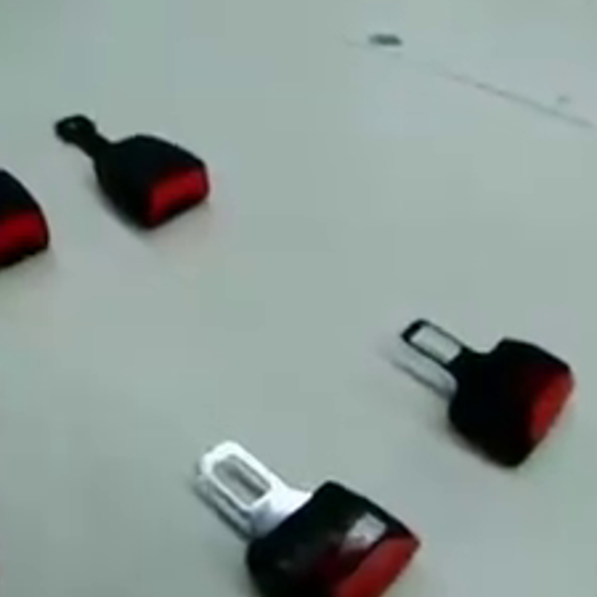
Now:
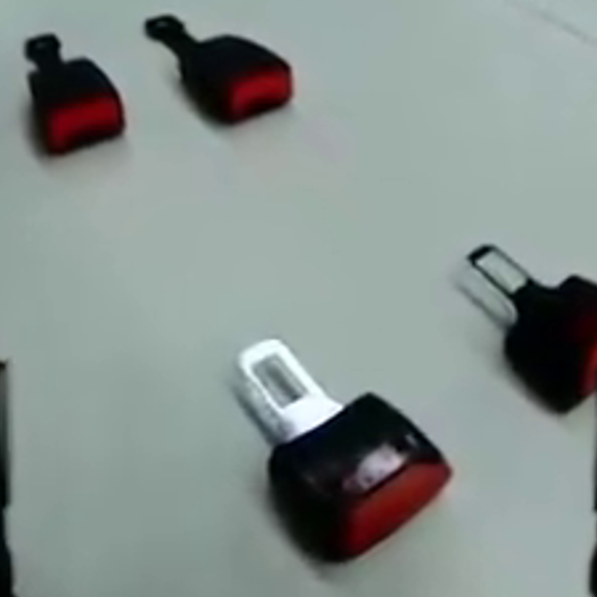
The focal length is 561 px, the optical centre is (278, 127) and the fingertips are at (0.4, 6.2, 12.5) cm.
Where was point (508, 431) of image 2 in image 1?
[465, 494]
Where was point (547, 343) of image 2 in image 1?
[490, 406]
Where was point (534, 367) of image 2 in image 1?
[481, 429]
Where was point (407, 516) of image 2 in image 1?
[384, 588]
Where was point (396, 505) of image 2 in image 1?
[373, 579]
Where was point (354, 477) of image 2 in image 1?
[332, 559]
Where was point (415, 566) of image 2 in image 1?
out of view
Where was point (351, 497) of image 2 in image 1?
[332, 577]
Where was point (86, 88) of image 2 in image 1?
[7, 203]
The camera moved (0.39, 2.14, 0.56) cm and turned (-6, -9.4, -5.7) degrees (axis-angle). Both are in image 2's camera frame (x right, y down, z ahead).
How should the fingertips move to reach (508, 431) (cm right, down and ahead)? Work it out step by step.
In image 1: (465, 494)
Lens distortion: too large to triangulate
Estimated depth ≈ 18.4 cm
Right of the camera ≈ 9.0 cm
Down from the camera ≈ 12.0 cm
Offset = (right, down, depth) - fingertips = (9.0, 12.0, 18.4) - (0.4, 6.2, 12.5) = (8.6, 5.8, 5.9) cm
Between the fingers? no
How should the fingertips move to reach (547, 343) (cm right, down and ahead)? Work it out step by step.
In image 1: (490, 406)
Lens distortion: too large to triangulate
Estimated depth ≈ 19.3 cm
Right of the camera ≈ 10.7 cm
Down from the camera ≈ 8.6 cm
Offset = (right, down, depth) - fingertips = (10.7, 8.6, 19.3) - (0.4, 6.2, 12.5) = (10.3, 2.4, 6.8) cm
Between the fingers? no
